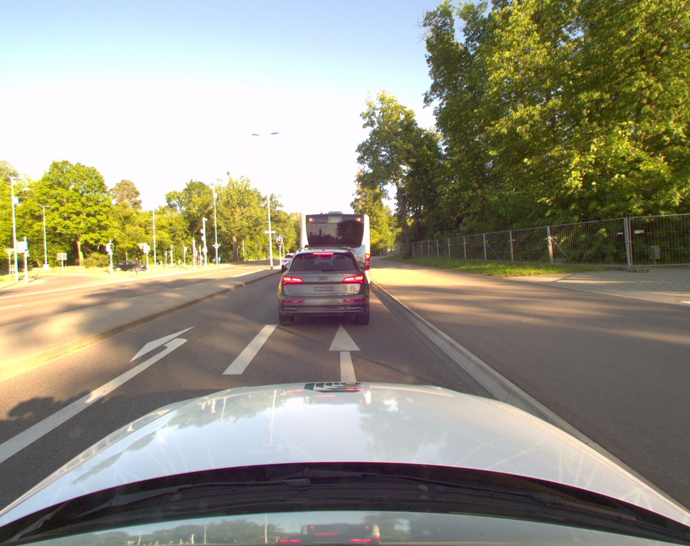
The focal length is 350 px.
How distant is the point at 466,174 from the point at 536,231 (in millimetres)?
12662

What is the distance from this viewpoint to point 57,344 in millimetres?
5518

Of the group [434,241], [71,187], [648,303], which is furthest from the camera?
[71,187]

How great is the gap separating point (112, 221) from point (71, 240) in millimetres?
7978

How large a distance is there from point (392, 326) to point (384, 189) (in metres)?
38.0

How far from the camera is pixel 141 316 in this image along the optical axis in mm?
7902

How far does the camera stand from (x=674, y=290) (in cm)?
886

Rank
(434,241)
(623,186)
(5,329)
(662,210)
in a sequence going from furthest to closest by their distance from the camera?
(434,241) > (623,186) > (662,210) > (5,329)

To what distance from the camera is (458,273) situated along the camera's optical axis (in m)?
17.6

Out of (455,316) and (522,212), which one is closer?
(455,316)

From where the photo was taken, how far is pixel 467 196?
28.5m

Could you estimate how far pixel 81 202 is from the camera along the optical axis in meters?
63.1

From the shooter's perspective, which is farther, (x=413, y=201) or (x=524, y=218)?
(x=413, y=201)

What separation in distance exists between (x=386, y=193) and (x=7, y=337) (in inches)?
1597

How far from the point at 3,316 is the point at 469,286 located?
13663 mm

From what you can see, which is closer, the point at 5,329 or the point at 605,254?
the point at 5,329

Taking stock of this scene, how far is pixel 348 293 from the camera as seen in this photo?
6.71 m

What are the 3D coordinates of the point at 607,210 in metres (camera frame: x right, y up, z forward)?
(10.90, 2.62, 14.95)

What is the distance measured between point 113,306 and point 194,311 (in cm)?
255

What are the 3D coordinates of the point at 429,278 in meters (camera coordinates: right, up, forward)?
(3.70, -0.20, 15.59)

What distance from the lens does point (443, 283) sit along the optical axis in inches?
524

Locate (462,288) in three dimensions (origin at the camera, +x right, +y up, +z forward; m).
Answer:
(3.76, -0.46, 11.48)

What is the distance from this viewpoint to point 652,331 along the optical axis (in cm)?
531
